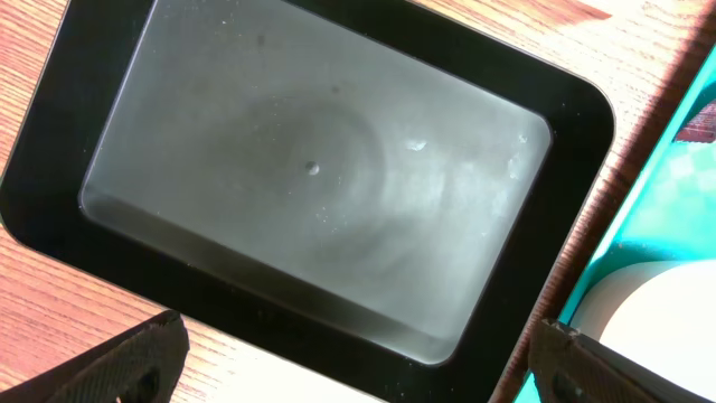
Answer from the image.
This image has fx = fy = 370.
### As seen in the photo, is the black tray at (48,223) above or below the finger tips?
above

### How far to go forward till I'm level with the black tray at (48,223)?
4.1 in

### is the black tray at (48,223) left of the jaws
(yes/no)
yes

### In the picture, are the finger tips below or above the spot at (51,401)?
above

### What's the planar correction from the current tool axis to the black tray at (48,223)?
left by 6.8 in; down by 1.0 in

